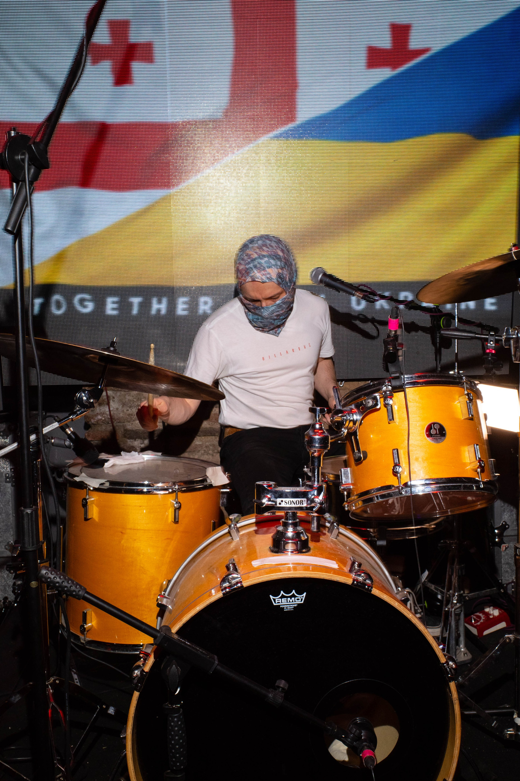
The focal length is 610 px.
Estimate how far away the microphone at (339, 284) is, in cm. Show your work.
Edge pixels: (312, 269), (365, 298)
Real span across the view ≈ 17.1 cm
Apparent span = √((365 − 312)² + (298 − 269)²) = 60 px
Depth = focal length × real span ÷ apparent span = 610 × 17.1 ÷ 60 = 173.8 cm
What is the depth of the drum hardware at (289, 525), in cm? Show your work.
Edge pixels: (289, 487), (289, 554)
Real span across the view ≈ 12.7 cm
Apparent span = 554 − 487 = 67 px
Depth = focal length × real span ÷ apparent span = 610 × 12.7 ÷ 67 = 115.6 cm
